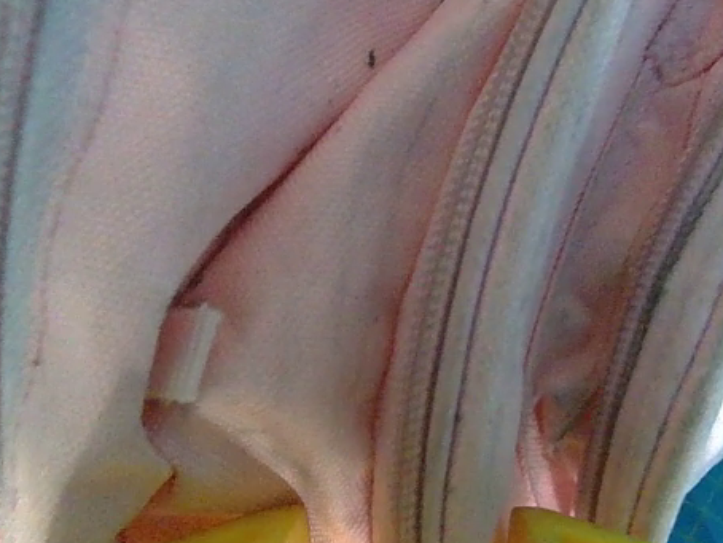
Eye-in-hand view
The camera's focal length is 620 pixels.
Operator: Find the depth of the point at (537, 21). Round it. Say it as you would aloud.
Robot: eight centimetres
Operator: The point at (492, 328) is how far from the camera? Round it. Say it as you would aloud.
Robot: eight centimetres
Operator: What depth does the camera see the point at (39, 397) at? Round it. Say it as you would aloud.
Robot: seven centimetres
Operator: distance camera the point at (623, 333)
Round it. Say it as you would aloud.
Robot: nine centimetres
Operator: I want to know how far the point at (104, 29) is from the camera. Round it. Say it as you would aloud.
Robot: seven centimetres
